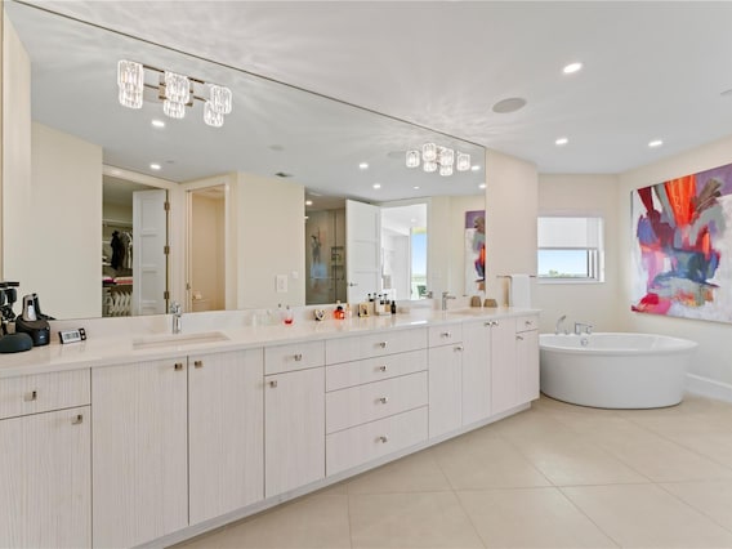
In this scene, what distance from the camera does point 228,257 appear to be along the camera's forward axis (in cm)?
217

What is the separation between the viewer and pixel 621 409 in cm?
337

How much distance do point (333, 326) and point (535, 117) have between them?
240 cm

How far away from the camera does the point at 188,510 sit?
5.09ft

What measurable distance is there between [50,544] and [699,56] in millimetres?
4028

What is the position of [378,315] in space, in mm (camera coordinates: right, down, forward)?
(89, 330, 2883)

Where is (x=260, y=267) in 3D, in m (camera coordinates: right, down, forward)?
(-0.70, -0.05, 2.30)

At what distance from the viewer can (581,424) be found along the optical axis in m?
3.04

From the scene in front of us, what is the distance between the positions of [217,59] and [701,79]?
3.17 metres

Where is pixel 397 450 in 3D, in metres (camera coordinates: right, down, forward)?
(0.20, 1.15, 2.32)

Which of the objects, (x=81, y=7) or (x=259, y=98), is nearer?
(x=81, y=7)

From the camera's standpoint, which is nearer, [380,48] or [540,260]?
[380,48]

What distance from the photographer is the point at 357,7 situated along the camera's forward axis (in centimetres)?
169

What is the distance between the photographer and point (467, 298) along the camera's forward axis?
3634mm

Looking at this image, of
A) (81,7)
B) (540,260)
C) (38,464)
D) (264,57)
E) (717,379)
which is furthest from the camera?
(540,260)

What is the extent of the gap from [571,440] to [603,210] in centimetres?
331

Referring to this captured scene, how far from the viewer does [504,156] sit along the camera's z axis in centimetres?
385

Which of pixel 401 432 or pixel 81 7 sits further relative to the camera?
pixel 401 432

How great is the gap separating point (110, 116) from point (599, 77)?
3.00 m

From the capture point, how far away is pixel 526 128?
10.5ft

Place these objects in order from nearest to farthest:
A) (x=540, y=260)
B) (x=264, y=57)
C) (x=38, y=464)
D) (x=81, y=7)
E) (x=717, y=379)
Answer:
(x=38, y=464) → (x=81, y=7) → (x=264, y=57) → (x=717, y=379) → (x=540, y=260)

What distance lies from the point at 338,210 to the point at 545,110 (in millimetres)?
1815

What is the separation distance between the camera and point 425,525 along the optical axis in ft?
5.82
